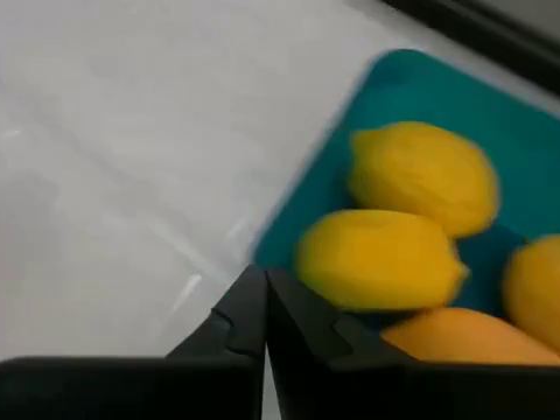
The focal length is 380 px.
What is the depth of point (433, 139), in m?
0.160
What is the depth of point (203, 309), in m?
0.181
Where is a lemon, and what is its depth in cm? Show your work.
Pixel: (422, 174)
Edges: (354, 150), (498, 200)
Size in pixels = sqrt((498 - 354)^2 + (200 - 150)^2) = 152 px
Actual size ≈ 6.3 cm
Distance = focal length * actual size / size in pixels = 380 * 6.3 / 152 = 15.8 cm
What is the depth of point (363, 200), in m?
0.171
